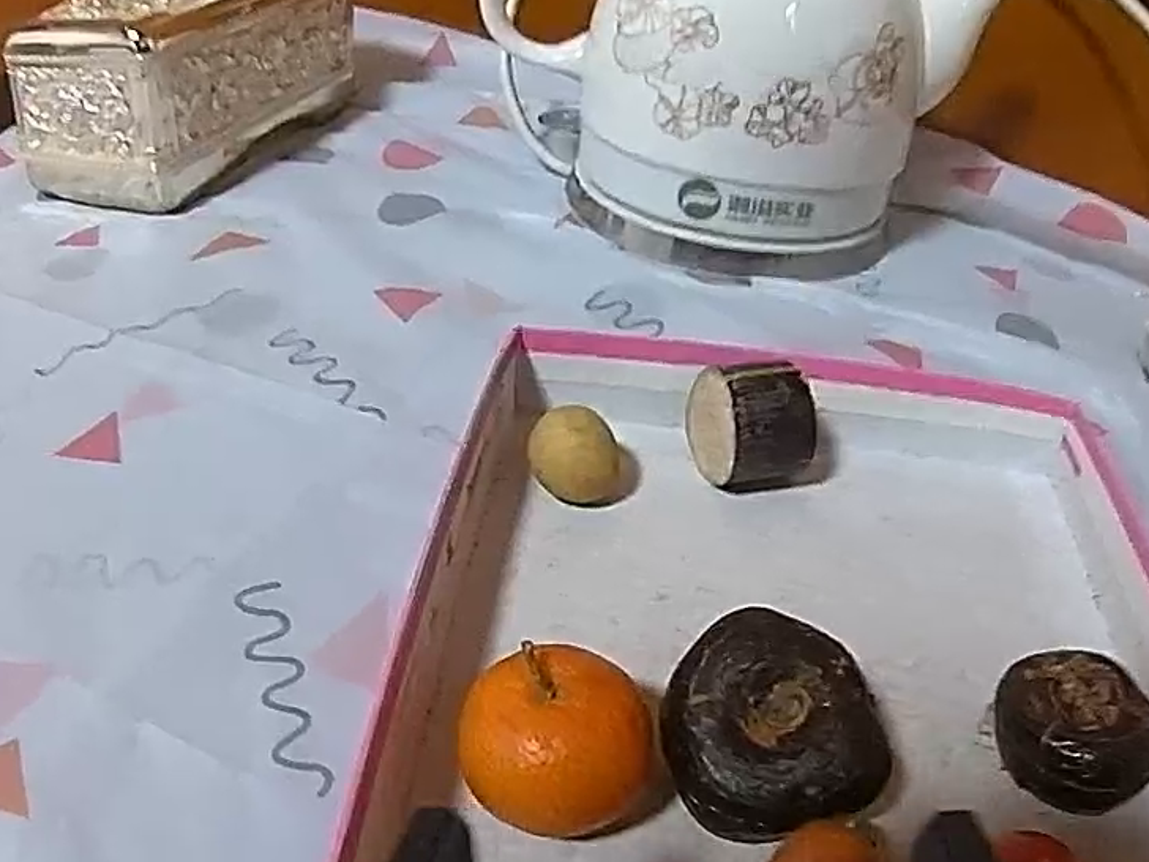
**If one arm comes in from the left edge of the photo and another from the right, which arm is nearer to the dark cut cylinder located at 753,425, left or right?**
Right

**Which side of the image centre is crowded by the dark cut cylinder located at 753,425, left or right?**
Right

**If the silver tissue box located at 177,78 is the target, which direction of camera turn would correct the aim, right or left?**
Left

**If the picture were reflected across its vertical centre line, is the white kettle then to the left or right of the small yellow fruit located at 575,452?**
Left

